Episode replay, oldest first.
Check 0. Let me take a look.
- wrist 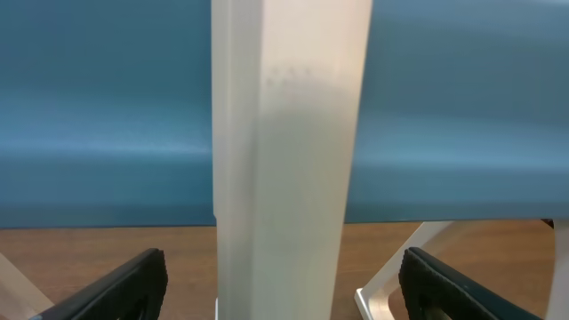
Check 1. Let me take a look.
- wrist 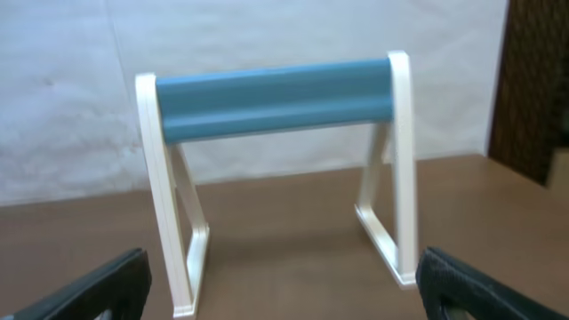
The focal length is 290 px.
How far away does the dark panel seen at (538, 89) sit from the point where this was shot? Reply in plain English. About 70.9 centimetres.
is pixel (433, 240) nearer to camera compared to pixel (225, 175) Yes.
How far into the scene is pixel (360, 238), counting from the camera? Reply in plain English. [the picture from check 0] It's roughly 39.1 centimetres from the lens.
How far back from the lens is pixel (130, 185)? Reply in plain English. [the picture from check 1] Approximately 66.2 centimetres.
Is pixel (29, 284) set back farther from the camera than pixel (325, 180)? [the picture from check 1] No.
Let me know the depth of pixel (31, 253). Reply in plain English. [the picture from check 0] 30.6 centimetres or so.
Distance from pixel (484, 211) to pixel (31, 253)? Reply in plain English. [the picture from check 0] The distance is about 40.2 centimetres.
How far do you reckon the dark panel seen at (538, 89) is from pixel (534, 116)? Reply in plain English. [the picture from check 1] They're about 6.8 centimetres apart.
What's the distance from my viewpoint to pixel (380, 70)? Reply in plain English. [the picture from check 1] About 32.8 centimetres.
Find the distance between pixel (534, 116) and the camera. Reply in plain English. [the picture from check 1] Pixel (534, 116) sits about 73.4 centimetres away.
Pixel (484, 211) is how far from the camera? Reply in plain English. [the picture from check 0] Roughly 9.2 centimetres.
